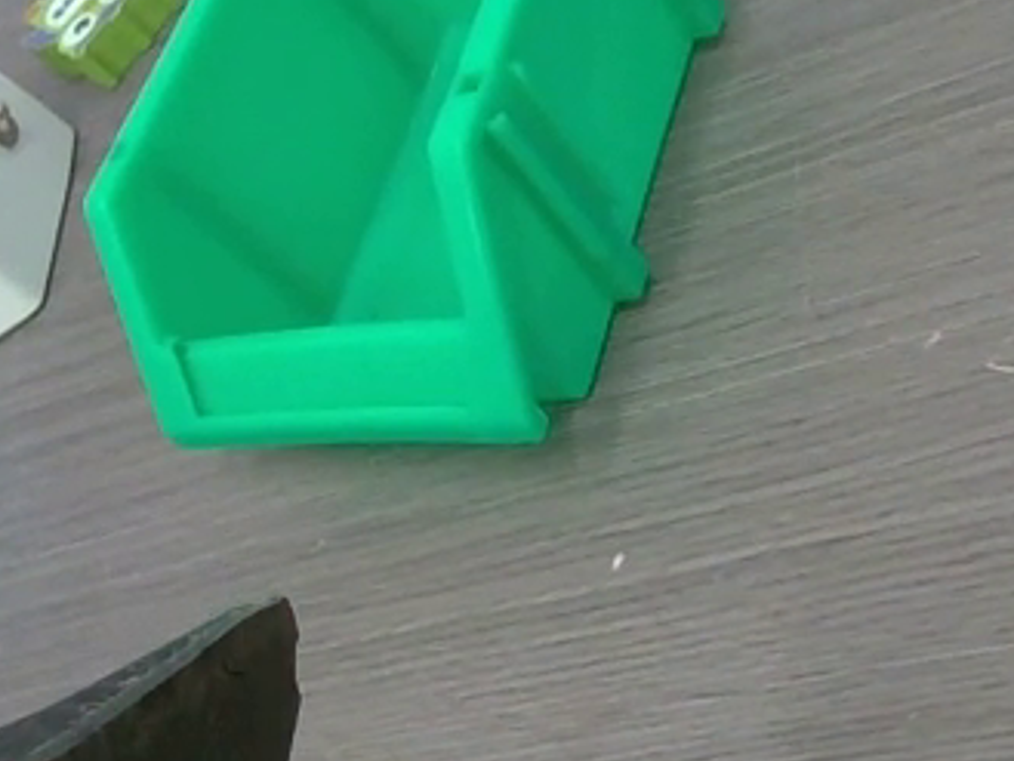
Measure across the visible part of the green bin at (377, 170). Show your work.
Physical span ≈ 13.8 cm
Edge pixels: (137, 100), (676, 100)
Apparent span = 676 - 137 = 539 px
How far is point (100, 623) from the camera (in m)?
0.378
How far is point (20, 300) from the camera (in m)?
0.467
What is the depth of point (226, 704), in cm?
12.8
